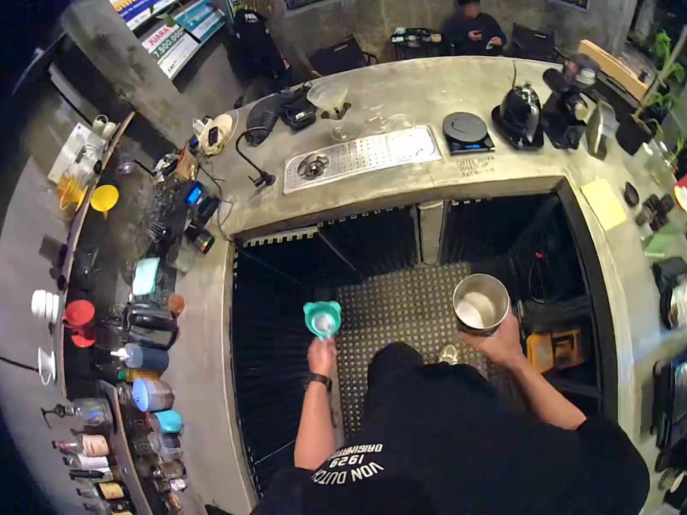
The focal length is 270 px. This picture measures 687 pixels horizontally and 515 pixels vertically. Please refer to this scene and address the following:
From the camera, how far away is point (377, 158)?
0.79 m

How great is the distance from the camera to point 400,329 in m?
1.41

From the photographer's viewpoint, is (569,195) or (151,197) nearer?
(569,195)

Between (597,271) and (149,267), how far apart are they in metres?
1.55

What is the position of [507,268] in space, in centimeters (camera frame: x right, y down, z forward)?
(92.2, 5.7, 129.0)

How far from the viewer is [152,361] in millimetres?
772

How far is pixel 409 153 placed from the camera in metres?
0.76

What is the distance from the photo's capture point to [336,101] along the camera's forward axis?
709 millimetres

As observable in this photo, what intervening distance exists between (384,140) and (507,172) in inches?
15.85

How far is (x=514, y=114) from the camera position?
0.61 m

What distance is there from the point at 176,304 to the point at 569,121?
1.48 meters

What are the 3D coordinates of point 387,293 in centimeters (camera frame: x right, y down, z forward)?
(25.6, 21.1, 152.4)

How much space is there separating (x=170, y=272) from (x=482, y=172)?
3.997 ft

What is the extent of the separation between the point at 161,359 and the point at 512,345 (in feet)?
3.63

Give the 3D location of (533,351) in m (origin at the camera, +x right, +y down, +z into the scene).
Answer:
(0.884, 0.448, 0.953)

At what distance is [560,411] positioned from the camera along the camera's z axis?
0.26 metres

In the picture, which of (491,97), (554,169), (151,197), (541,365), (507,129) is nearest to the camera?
(554,169)

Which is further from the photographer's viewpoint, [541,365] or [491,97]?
[541,365]

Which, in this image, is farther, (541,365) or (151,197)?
(151,197)

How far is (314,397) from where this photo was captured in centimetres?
51.5

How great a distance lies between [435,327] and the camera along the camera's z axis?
4.482ft

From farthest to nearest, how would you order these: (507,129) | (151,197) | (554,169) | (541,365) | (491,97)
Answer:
(151,197) → (541,365) → (491,97) → (507,129) → (554,169)

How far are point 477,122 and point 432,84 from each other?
1.018 feet
